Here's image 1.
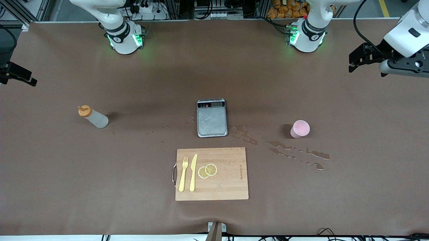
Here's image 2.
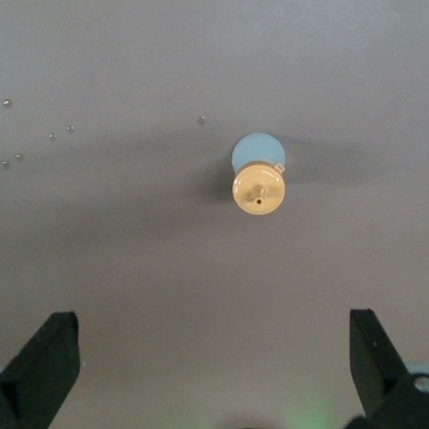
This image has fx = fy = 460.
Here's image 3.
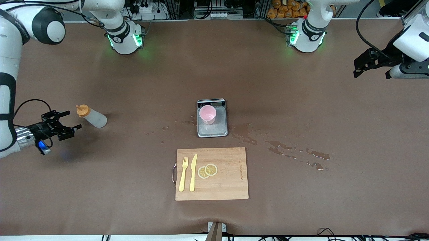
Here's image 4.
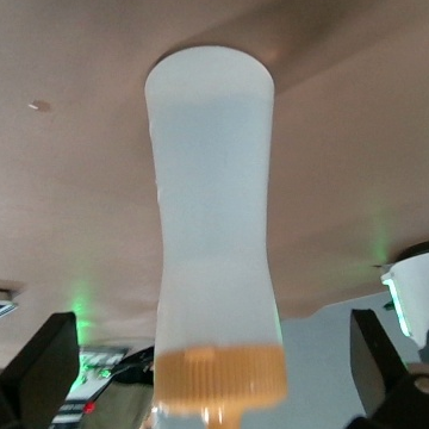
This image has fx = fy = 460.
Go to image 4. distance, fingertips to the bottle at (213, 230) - 0.040 metres
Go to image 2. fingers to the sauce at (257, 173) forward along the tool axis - 0.290 metres
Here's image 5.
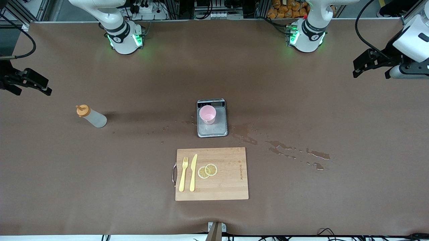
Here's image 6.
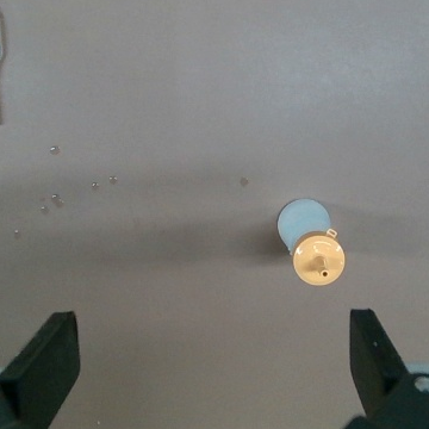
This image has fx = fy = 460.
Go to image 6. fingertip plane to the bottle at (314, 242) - 0.289 metres
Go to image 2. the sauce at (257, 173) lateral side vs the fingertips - right
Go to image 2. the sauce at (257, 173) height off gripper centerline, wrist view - 0.002 metres up
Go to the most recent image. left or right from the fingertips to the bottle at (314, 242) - right
